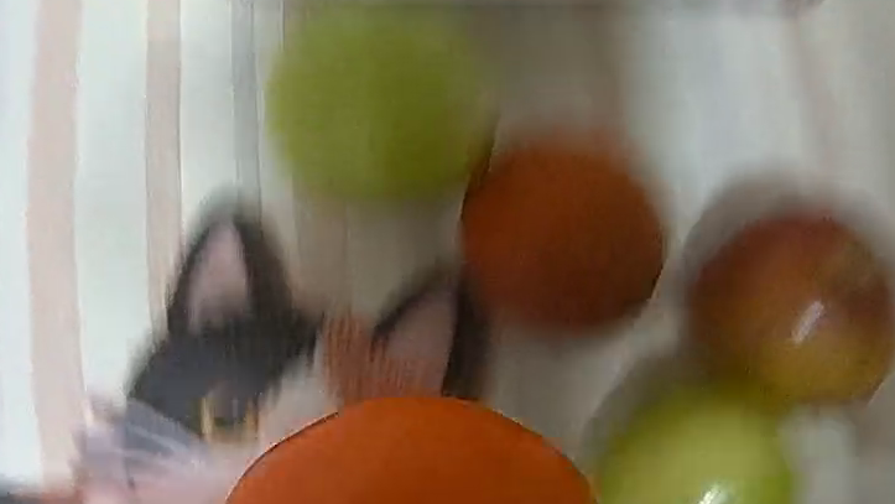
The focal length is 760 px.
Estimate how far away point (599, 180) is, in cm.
17.4
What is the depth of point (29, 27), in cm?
21.1
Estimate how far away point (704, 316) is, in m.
0.206
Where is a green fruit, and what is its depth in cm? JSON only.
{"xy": [379, 103], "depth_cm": 16.9}
